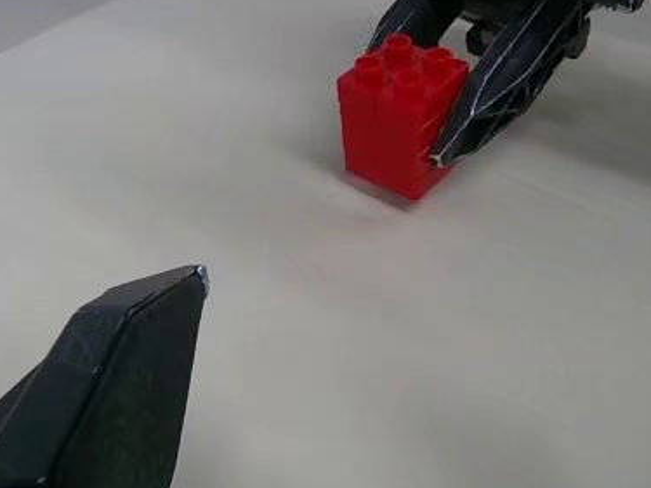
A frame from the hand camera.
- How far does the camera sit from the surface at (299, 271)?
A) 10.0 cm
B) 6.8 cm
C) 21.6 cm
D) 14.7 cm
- C
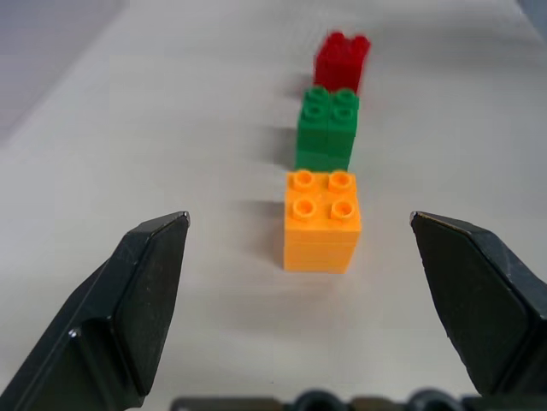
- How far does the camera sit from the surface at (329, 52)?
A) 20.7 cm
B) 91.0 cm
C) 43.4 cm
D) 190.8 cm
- A
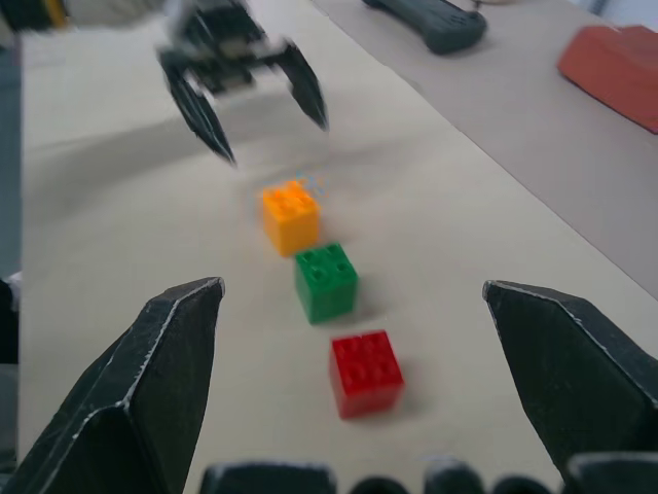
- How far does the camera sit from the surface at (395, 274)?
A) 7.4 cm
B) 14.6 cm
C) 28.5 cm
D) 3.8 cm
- C
